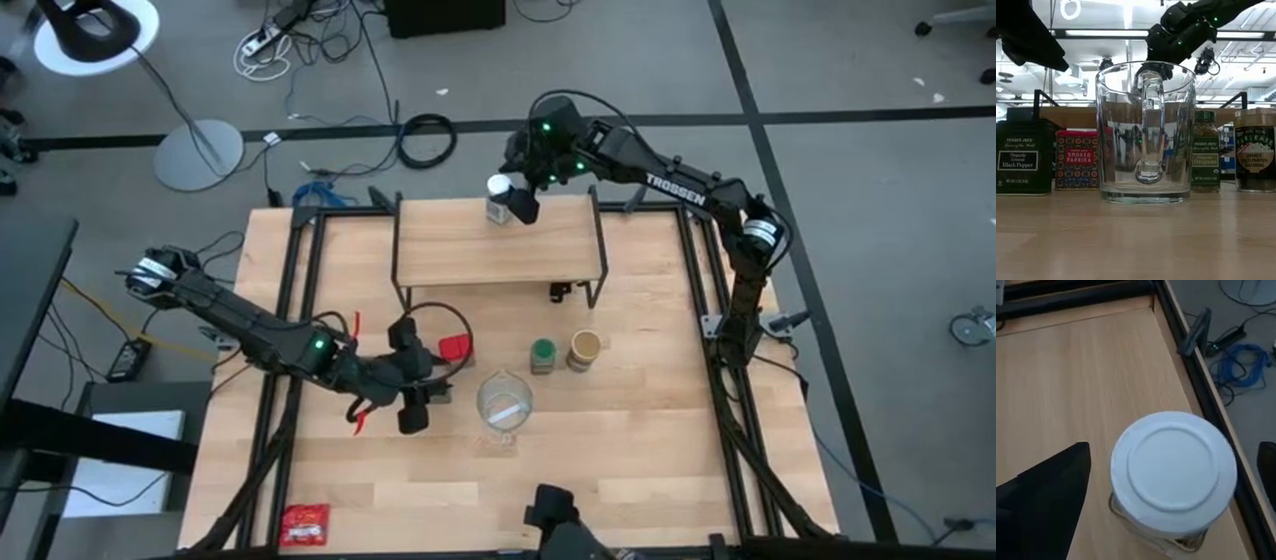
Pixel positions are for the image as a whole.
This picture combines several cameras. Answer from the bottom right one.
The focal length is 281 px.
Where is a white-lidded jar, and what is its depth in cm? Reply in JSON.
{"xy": [1173, 470], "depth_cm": 9.8}
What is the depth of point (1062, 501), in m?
0.080
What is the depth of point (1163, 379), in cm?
25.1
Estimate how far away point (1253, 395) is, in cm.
132.8
